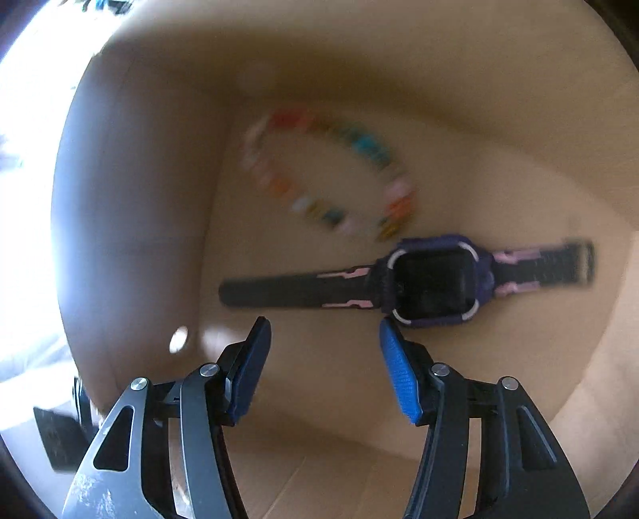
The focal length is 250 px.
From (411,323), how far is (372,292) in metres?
0.026

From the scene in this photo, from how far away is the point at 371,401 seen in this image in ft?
0.452

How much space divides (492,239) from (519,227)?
18 millimetres

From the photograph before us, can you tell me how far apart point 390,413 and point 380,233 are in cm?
11.4

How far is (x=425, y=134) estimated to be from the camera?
105mm

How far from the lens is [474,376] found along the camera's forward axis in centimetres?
11.2

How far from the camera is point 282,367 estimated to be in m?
0.161

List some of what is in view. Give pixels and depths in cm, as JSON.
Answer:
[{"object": "dark watch", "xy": [431, 285], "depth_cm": 10.7}]

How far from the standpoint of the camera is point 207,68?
9.4cm

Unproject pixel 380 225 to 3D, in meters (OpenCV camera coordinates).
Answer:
(0.028, -0.019, 0.123)

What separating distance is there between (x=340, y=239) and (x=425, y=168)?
0.194 feet

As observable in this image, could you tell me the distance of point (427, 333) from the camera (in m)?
0.121

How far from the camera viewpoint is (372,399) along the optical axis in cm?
13.7

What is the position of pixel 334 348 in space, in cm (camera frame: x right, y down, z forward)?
(0.5, 5.2, 14.3)

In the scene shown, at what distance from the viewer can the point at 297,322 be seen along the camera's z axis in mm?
151

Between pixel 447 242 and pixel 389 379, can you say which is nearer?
pixel 447 242

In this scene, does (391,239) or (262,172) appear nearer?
(391,239)
